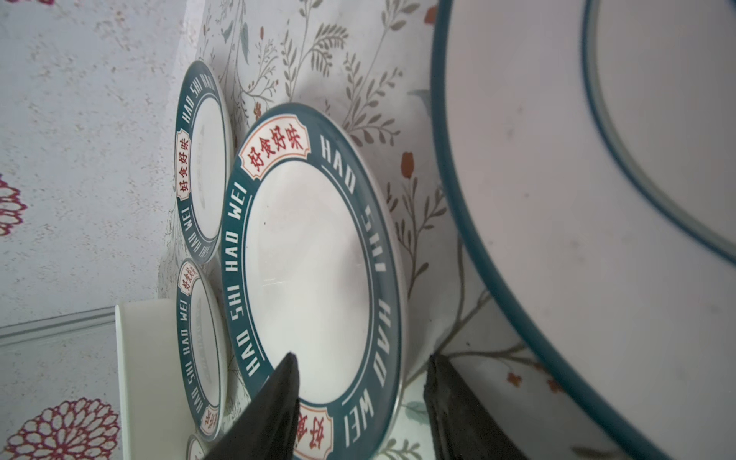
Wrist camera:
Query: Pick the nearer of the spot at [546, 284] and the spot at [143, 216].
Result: the spot at [546, 284]
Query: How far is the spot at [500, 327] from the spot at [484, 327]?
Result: roughly 5 millimeters
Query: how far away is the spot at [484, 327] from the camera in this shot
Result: roughly 85 millimeters
